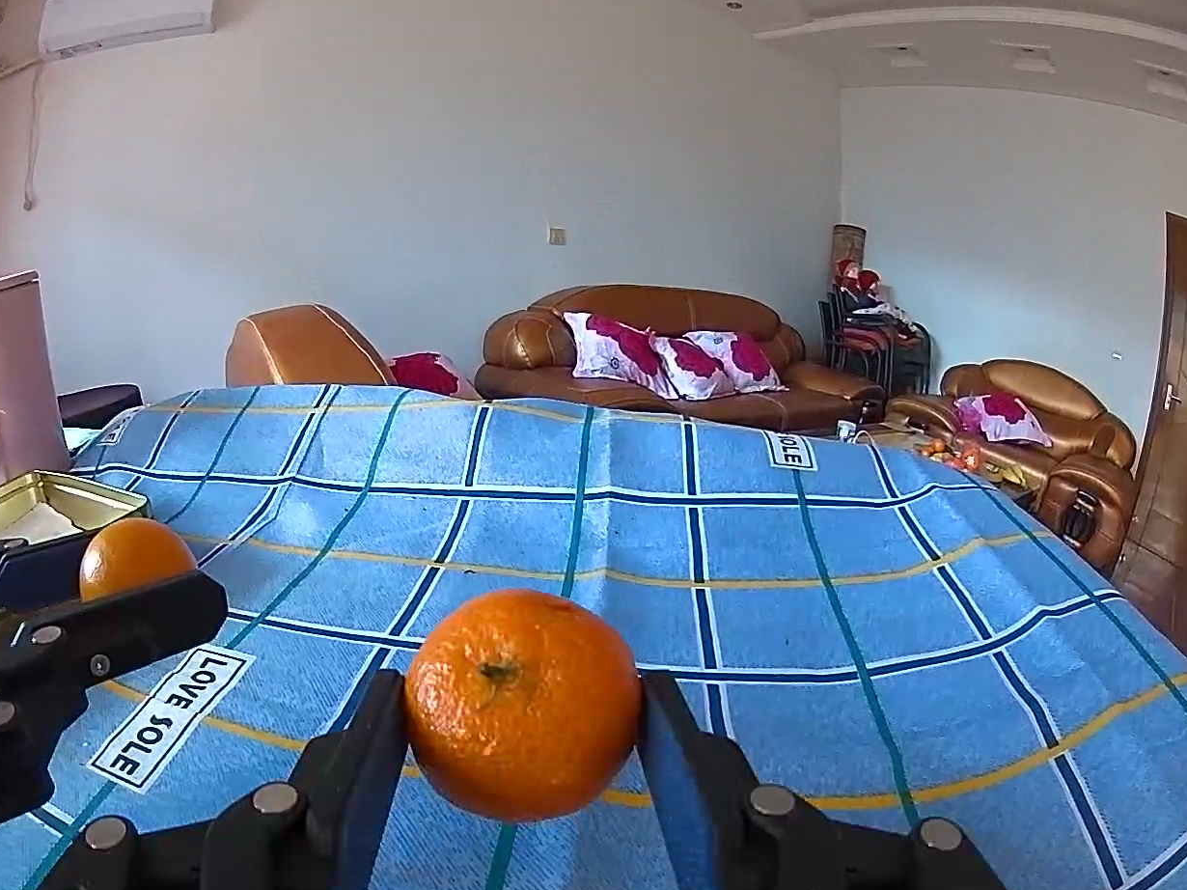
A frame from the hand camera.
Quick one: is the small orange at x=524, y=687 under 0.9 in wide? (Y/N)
N
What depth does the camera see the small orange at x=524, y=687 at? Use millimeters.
Depth: 98 mm.
